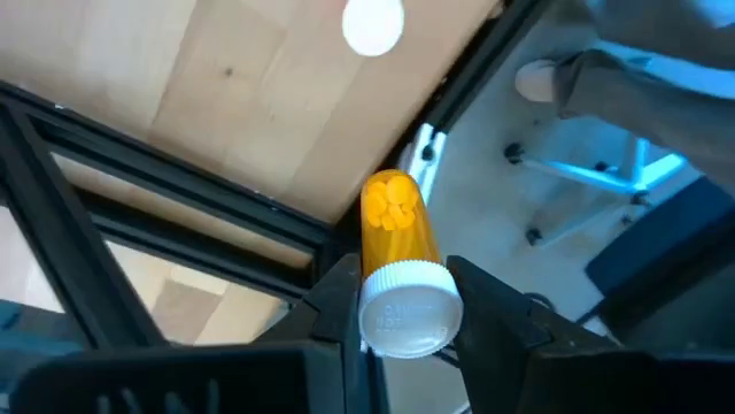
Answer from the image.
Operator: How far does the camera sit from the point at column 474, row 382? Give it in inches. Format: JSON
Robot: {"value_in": 3.4}
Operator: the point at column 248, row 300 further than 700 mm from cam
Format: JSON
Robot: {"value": false}
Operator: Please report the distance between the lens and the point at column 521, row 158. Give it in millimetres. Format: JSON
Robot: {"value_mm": 1203}
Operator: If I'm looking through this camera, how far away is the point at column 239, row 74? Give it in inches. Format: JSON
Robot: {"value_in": 8.8}
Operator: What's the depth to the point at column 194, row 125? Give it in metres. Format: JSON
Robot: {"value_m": 0.239}
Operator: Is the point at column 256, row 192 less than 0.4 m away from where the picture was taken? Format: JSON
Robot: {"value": true}
